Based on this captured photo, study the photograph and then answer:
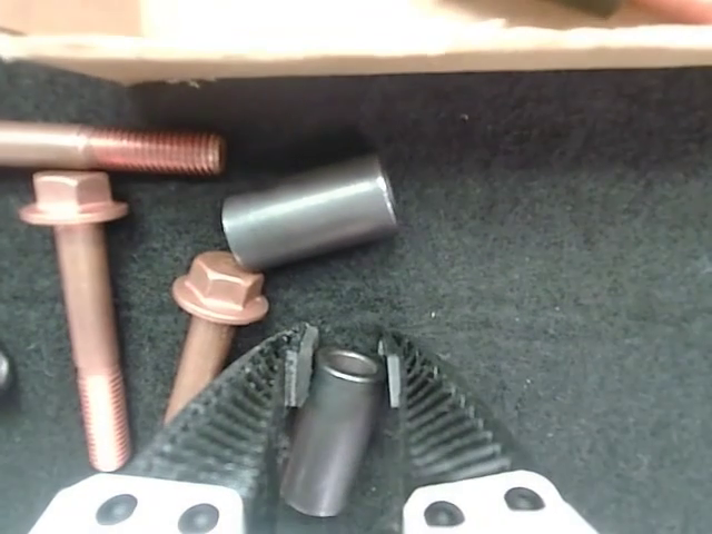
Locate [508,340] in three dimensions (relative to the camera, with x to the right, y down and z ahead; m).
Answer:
(0.033, 0.017, 0.117)

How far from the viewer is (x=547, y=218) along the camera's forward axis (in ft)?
0.358

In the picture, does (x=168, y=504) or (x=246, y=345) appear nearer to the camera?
(x=168, y=504)

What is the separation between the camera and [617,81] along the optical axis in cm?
10.1

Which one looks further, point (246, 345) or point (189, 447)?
point (246, 345)

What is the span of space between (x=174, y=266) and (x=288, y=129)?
0.044 meters

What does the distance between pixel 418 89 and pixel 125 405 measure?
0.350ft

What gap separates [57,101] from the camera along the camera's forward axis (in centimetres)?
11.4

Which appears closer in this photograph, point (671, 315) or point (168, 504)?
point (168, 504)

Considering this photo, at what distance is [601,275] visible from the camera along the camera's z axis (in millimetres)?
111

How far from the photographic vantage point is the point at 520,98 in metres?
0.103

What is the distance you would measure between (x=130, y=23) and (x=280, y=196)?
0.047m

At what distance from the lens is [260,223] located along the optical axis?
0.345 feet

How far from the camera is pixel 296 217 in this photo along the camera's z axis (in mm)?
104

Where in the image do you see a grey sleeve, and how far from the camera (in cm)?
(332, 437), 11.8 cm

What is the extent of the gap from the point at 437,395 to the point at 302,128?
0.064m

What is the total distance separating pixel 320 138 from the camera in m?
0.110

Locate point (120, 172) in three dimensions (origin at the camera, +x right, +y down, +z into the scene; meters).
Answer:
(-0.057, -0.022, 0.116)
